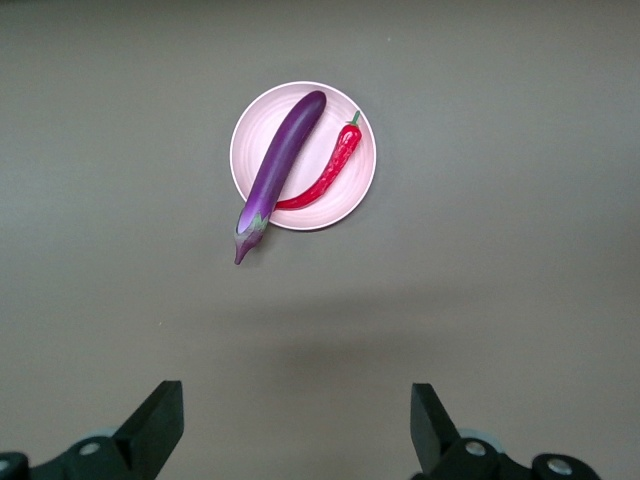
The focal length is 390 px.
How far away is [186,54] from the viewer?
0.542 meters

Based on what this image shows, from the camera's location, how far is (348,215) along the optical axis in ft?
1.801

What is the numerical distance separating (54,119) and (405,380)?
0.635 m

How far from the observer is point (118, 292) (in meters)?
0.572

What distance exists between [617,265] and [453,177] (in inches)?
10.26

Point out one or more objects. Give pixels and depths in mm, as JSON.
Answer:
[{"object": "eggplant", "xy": [285, 160], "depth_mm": 503}, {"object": "pale pink plate", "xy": [356, 200], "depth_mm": 527}]

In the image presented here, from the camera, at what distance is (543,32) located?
519 mm

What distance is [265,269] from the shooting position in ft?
1.836

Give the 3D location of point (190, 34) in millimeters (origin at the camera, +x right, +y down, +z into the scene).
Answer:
(-186, -295, 540)

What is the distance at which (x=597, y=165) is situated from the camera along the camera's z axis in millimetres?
528

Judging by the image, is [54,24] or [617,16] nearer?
[617,16]

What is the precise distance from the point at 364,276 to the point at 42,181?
1.613 ft

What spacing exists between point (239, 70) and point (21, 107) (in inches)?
12.76

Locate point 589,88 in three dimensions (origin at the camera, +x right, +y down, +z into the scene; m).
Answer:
(0.361, -0.211, 0.521)

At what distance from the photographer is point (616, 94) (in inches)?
20.46

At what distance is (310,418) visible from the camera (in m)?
0.572
